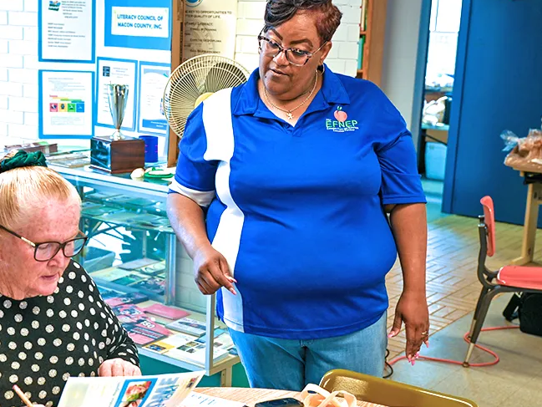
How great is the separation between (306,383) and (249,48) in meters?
1.97

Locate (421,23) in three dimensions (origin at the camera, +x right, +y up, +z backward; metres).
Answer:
(1.54, 1.84, -8.33)

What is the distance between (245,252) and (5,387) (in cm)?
76

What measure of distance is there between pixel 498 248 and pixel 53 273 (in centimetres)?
611

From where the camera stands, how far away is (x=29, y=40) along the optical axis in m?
4.65

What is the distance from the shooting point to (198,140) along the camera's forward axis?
2336mm

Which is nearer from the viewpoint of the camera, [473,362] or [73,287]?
[73,287]

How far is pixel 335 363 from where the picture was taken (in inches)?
88.4

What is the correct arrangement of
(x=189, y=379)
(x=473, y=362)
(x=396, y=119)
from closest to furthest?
(x=189, y=379), (x=396, y=119), (x=473, y=362)

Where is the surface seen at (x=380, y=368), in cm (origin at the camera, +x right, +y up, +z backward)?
(32, -49, -239)

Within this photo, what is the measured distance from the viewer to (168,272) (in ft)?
12.5

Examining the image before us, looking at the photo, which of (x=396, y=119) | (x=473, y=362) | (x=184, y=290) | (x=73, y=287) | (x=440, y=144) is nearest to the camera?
(x=73, y=287)

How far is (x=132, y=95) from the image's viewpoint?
4.08m

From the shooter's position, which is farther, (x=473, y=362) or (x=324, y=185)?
(x=473, y=362)

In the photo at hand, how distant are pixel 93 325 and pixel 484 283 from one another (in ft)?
10.3

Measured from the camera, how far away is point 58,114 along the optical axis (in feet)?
14.1

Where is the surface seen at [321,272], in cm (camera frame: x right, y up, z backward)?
(14, -19, -216)

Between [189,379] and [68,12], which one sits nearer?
[189,379]

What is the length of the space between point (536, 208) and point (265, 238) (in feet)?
16.6

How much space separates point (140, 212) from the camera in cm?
368

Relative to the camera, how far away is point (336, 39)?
382 cm

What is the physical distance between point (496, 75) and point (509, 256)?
6.98 feet

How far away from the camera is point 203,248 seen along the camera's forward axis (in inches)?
86.7
